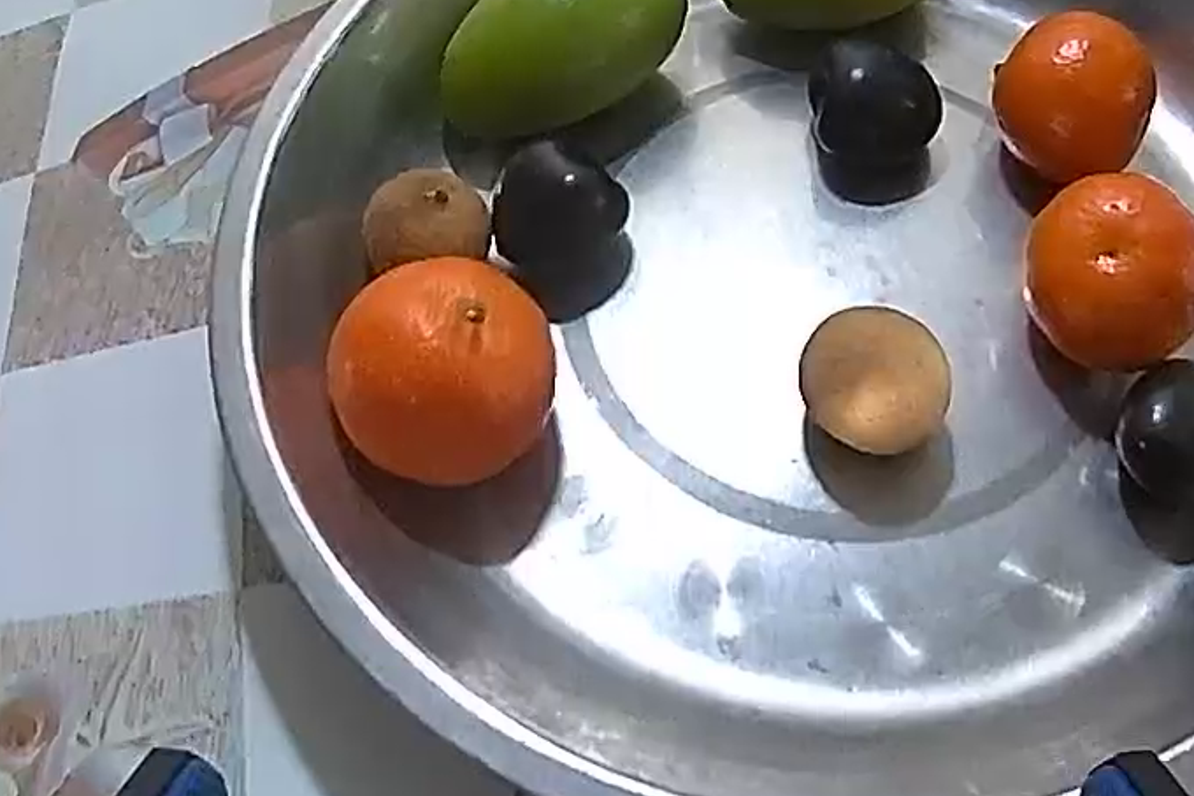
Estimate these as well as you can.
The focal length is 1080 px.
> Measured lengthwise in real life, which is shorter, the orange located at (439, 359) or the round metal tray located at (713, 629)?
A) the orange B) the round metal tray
A
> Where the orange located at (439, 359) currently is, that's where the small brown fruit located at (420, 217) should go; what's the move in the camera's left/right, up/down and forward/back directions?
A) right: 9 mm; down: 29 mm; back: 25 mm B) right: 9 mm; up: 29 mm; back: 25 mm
A
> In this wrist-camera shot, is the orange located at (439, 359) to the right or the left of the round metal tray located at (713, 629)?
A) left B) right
A
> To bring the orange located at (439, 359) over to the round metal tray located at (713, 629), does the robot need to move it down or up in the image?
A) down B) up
A
